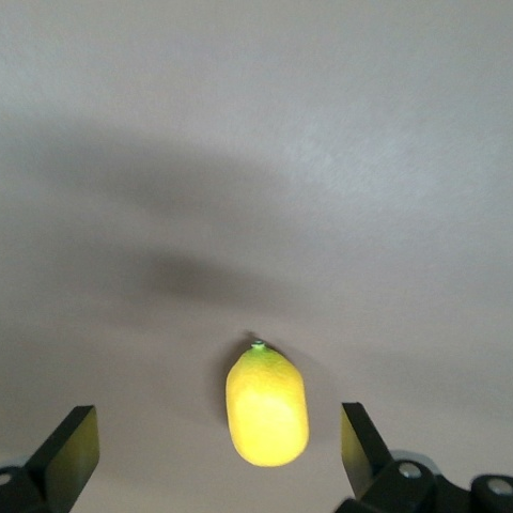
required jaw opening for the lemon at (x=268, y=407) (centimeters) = 6
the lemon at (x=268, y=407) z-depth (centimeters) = 27
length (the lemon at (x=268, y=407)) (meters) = 0.09
